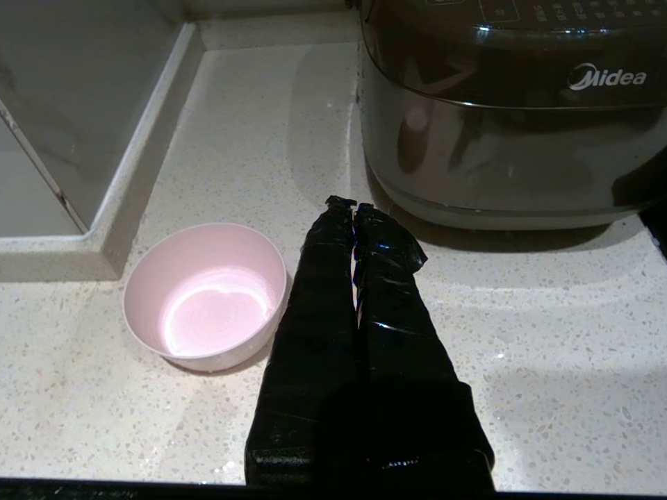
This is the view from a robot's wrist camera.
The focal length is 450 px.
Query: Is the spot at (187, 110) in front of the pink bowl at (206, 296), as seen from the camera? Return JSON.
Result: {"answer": false}
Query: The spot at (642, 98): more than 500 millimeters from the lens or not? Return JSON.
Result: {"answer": false}
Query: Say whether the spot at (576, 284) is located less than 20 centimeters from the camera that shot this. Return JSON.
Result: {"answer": false}
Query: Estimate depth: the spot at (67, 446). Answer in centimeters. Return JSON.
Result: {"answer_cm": 29.6}
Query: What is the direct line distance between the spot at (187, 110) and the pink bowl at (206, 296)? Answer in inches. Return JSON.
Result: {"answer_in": 11.0}
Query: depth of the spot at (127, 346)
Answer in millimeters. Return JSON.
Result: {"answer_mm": 342}
